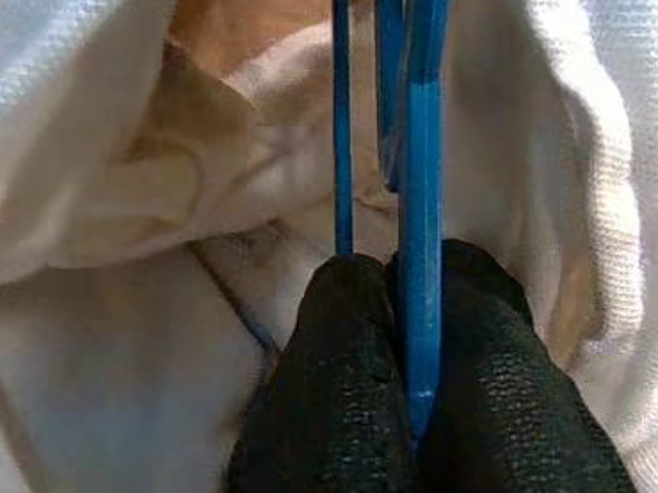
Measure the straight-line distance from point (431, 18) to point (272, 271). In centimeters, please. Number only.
18.6
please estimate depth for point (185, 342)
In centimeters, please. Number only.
21.8
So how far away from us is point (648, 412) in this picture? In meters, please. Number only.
0.097
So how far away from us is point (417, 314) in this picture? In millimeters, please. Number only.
73
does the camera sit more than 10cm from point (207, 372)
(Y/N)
Y.
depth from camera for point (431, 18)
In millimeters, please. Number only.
72
